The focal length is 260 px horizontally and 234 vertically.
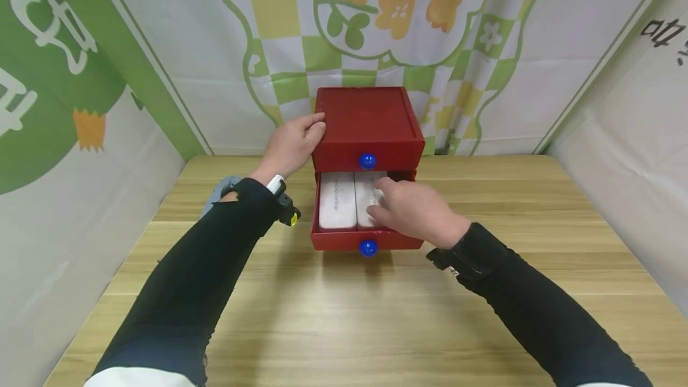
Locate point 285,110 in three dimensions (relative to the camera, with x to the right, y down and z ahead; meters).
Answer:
(-0.149, -0.203, 0.584)

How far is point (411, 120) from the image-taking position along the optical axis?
46.8 cm

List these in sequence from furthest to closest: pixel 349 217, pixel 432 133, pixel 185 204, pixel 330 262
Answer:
pixel 432 133
pixel 185 204
pixel 330 262
pixel 349 217

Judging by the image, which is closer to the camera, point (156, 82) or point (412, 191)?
point (412, 191)

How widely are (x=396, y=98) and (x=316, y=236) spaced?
0.335 m

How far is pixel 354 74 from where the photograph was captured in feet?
1.834

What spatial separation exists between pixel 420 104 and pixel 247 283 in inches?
21.75

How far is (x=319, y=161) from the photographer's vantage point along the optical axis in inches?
18.01

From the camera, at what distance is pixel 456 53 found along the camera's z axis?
500mm

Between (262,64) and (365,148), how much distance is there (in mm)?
274

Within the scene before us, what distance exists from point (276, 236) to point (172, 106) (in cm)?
40.2

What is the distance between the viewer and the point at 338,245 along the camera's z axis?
426mm

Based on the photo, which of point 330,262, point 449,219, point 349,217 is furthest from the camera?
point 330,262

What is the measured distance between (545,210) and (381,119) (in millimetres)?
451

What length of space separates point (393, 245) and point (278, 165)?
0.305m

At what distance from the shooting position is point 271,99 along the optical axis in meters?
0.555

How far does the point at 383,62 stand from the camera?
1.729 ft

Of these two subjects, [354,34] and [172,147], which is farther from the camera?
[172,147]

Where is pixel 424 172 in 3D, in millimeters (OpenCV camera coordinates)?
(182, -56, 665)

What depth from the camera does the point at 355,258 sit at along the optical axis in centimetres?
52.1

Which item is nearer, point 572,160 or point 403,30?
point 403,30

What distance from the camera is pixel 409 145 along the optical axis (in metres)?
0.434

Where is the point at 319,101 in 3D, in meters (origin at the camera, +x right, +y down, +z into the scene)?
(-0.063, -0.194, 0.508)
